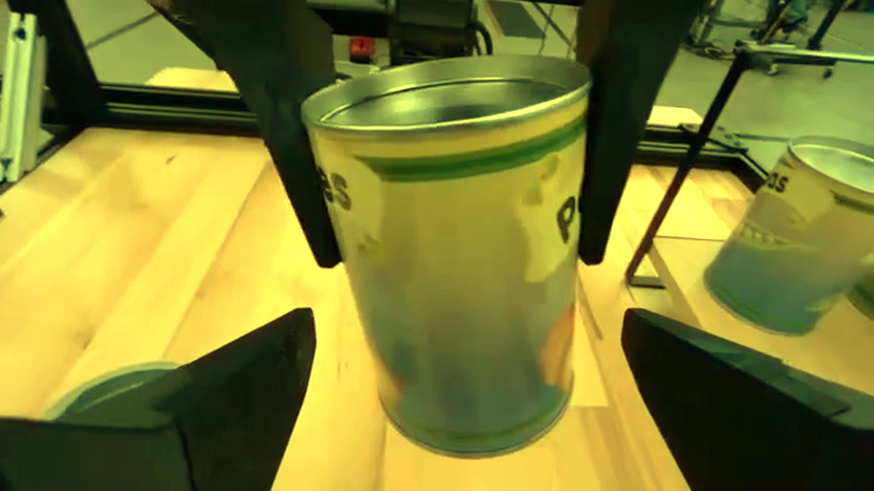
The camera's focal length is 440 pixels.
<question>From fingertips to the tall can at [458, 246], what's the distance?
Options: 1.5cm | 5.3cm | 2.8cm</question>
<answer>2.8cm</answer>
